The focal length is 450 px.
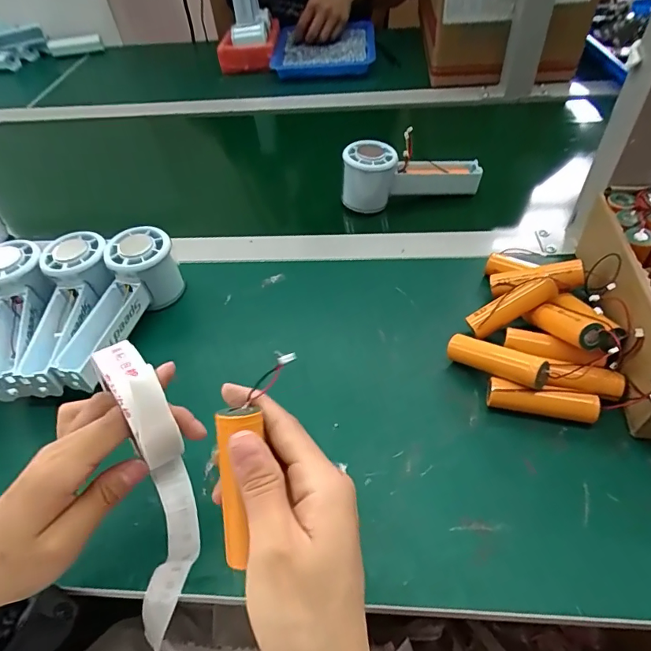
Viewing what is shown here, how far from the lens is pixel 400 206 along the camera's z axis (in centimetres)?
52.4

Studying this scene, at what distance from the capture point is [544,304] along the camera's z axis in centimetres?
35.8

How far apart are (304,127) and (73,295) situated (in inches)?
19.81

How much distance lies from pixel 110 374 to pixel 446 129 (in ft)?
2.263

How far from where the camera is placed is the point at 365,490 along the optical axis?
1.006ft

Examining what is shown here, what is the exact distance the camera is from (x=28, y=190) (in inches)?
32.91

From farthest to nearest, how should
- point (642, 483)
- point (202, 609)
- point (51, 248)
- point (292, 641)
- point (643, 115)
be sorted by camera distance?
point (202, 609) > point (51, 248) > point (643, 115) > point (642, 483) > point (292, 641)

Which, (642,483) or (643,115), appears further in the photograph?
(643,115)

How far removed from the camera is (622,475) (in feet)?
0.976

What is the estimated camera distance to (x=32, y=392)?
351 mm

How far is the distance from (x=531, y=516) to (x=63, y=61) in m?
1.101

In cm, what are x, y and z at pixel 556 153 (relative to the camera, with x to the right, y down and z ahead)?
(36.7, -27.3, 71.6)

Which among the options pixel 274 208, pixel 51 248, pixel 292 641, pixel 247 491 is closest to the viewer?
pixel 292 641

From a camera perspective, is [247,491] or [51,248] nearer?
[247,491]

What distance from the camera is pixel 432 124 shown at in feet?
2.407

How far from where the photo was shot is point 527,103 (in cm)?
67.1

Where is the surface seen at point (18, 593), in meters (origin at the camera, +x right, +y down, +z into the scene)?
(-0.149, 0.130, 0.219)

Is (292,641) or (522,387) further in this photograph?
(522,387)

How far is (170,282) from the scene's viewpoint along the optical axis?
417 mm

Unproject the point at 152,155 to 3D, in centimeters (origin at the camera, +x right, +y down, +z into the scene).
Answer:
(-30.0, -29.5, 78.2)

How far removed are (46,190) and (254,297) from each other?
2.101ft

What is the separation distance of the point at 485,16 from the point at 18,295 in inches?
26.24

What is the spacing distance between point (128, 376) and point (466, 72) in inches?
27.10
